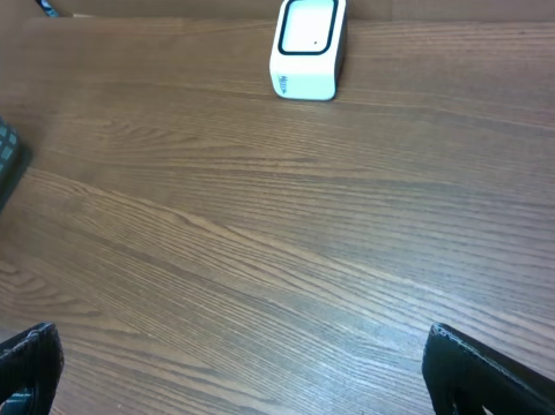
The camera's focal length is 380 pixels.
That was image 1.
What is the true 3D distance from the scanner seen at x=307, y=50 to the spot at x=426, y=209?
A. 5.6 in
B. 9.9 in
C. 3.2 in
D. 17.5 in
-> B.
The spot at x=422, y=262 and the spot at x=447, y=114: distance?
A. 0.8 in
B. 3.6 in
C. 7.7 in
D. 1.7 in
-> C.
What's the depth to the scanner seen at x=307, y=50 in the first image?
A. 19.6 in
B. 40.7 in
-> A.
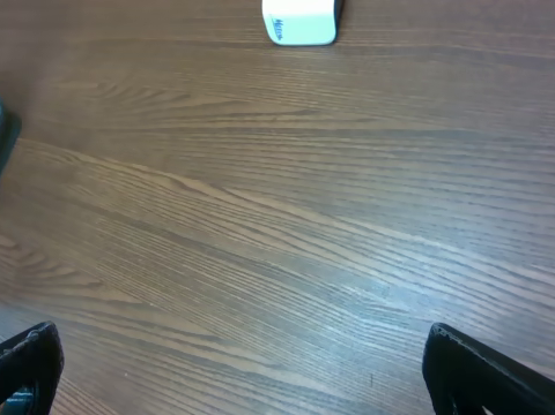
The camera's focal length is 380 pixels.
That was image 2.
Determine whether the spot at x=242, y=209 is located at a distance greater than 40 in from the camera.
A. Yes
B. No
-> B.
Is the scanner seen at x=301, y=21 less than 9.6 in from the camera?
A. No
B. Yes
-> A.
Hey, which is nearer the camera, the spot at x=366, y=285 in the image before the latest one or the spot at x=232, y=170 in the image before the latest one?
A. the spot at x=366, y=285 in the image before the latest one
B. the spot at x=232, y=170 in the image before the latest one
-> A.
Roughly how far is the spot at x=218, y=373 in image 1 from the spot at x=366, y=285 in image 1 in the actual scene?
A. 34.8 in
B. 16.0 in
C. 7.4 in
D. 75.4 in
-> C.
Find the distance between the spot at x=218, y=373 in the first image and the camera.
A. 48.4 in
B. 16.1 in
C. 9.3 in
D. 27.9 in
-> B.
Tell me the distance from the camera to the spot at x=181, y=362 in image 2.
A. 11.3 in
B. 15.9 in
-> B.
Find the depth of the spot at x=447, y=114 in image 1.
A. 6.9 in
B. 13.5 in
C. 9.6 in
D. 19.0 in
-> D.
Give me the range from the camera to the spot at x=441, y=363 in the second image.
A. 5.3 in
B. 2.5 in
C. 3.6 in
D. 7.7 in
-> C.
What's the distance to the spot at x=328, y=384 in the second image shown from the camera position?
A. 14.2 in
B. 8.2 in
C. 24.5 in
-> A.
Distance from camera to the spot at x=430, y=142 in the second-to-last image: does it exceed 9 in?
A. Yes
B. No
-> A.
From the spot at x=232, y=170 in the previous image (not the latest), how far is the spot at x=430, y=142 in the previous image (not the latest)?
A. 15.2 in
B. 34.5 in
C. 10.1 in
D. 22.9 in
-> C.
